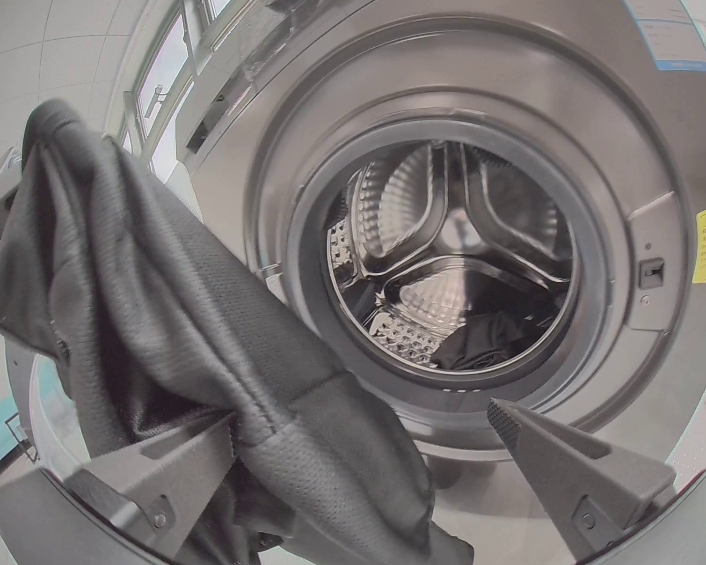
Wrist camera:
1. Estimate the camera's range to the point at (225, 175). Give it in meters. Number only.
0.270
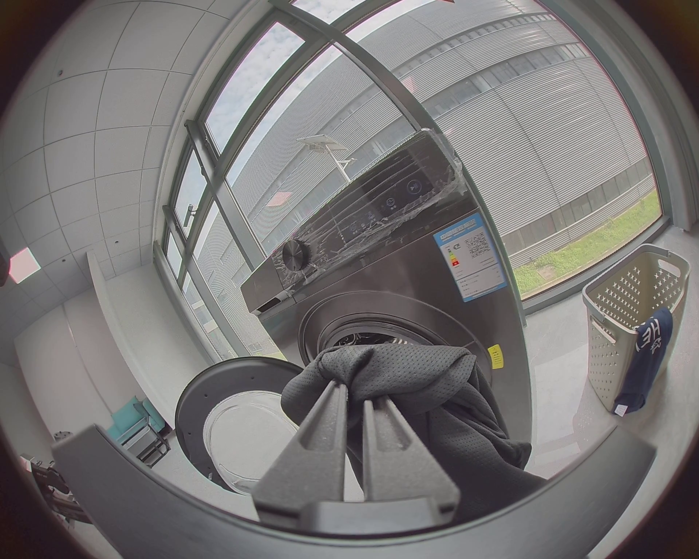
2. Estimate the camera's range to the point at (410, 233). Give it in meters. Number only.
0.247
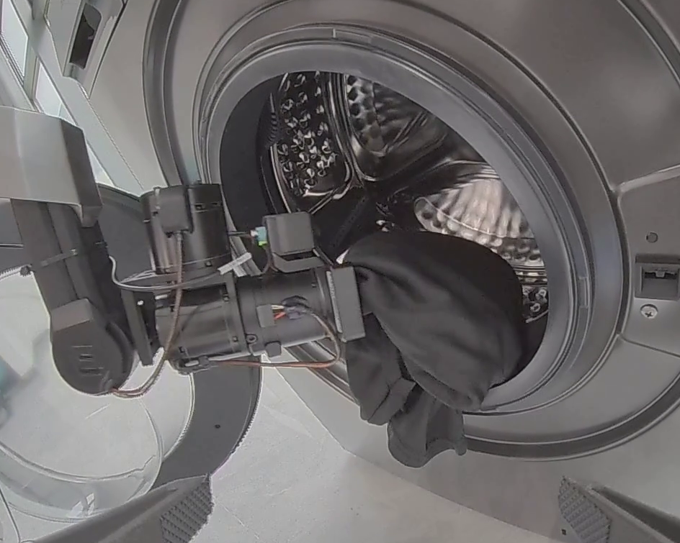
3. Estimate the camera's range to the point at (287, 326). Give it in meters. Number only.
0.246
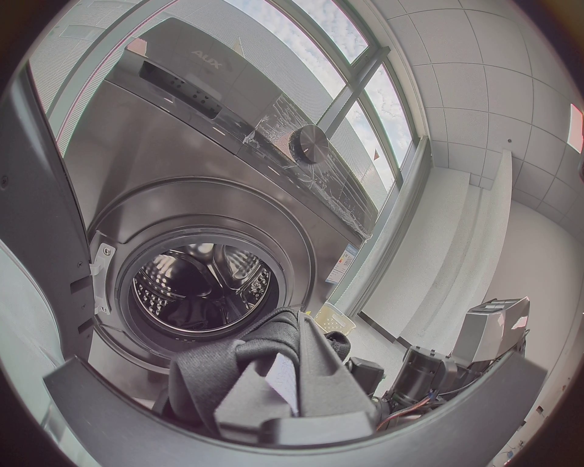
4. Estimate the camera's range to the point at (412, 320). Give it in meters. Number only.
1.718
